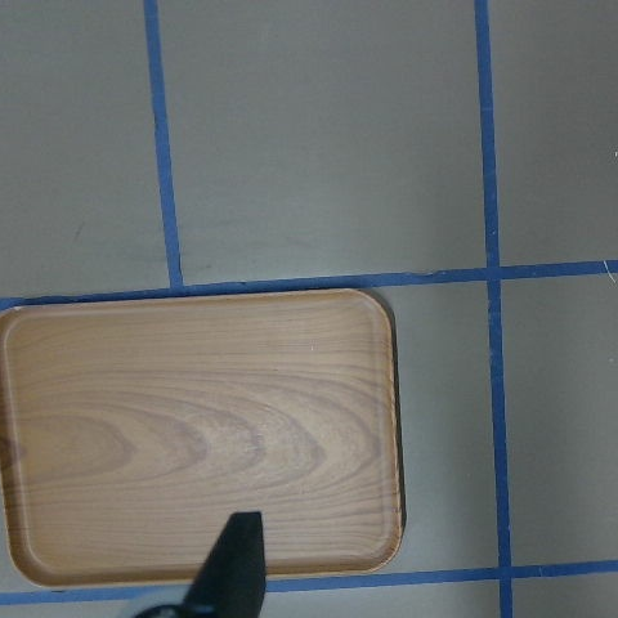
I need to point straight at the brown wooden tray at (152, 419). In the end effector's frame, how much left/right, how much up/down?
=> 8.0 inches to the left, 2.4 inches down
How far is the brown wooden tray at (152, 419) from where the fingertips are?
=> 14.5 inches
